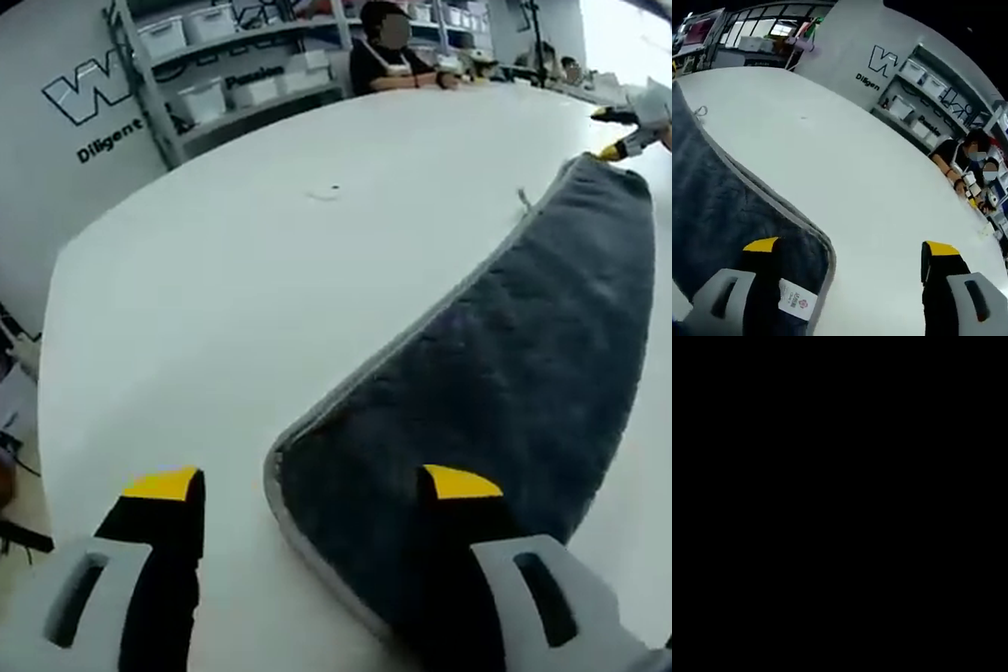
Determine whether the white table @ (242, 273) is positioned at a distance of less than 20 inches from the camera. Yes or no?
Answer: yes
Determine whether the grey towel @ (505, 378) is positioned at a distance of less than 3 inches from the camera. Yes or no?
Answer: no
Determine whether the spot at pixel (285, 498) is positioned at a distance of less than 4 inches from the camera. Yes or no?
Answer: no
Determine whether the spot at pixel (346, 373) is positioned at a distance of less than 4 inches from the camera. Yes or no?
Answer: no
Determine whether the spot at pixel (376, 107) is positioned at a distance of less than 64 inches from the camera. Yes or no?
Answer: yes
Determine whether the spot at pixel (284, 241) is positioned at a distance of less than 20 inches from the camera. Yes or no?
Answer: yes
